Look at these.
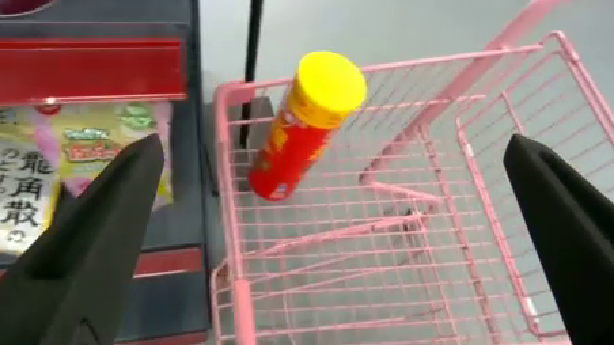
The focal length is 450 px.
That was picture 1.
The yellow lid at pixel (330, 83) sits 418 mm from the camera.
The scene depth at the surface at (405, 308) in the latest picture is 1182 mm.
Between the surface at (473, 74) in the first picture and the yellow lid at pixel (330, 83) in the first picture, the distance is 326 mm.
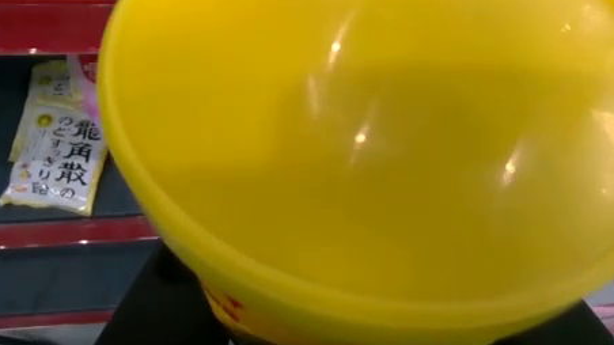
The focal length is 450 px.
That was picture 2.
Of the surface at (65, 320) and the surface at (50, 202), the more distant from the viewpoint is the surface at (65, 320).
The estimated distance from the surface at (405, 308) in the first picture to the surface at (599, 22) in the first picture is 1712 mm.
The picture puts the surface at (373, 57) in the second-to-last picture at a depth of 1616 mm.
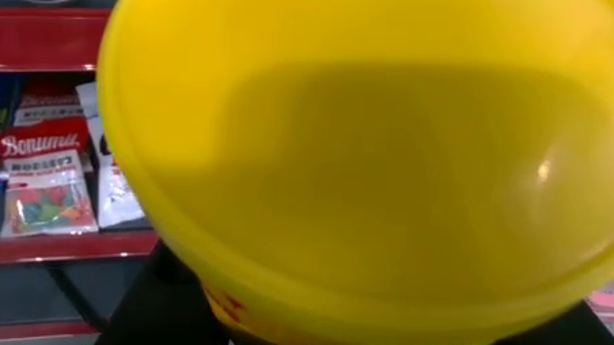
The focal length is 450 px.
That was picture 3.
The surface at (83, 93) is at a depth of 653 mm.
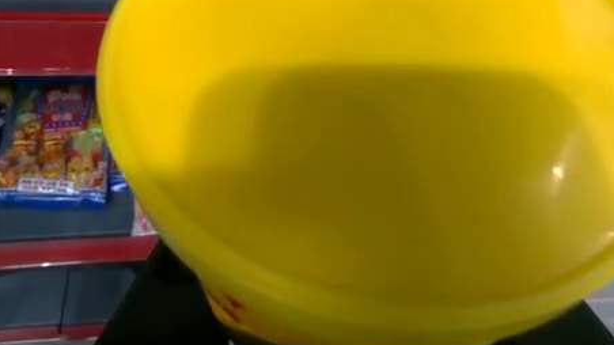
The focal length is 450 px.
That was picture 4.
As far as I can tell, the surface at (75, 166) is 633 mm from the camera.
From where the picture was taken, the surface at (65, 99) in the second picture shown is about 709 mm away.
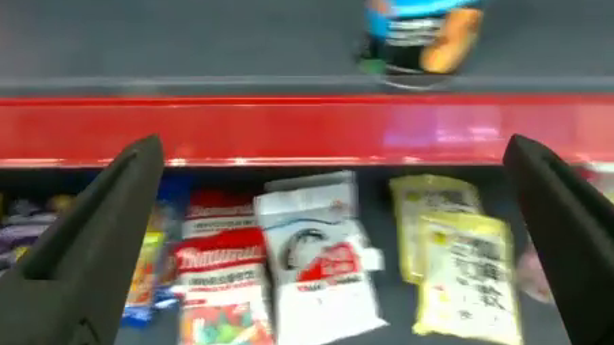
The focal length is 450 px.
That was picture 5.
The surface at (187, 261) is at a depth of 603 mm.
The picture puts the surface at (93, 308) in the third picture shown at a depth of 952 mm.
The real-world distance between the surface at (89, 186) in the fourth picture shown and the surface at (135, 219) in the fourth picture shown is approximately 78 mm.
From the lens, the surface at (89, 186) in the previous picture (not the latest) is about 625 mm away.
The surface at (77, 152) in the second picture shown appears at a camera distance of 671 mm.
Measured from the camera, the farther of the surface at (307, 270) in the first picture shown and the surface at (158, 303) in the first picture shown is the surface at (307, 270) in the first picture shown.
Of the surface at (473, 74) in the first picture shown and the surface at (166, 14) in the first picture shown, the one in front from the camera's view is the surface at (166, 14) in the first picture shown.
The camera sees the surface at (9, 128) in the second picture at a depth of 700 mm.
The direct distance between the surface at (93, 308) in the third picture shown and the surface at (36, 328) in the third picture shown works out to 123 mm.
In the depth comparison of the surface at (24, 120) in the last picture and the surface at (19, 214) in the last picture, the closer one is the surface at (24, 120) in the last picture.
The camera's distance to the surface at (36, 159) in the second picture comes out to 657 mm.
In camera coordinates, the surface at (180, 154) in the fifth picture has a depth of 252 mm.
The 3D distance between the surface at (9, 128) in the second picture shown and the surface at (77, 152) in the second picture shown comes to 137 mm.
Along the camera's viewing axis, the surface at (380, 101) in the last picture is 248 mm out.
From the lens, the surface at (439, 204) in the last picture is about 700 mm away.
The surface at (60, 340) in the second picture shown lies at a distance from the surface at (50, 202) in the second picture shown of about 544 mm.
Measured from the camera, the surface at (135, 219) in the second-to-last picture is 643 mm away.
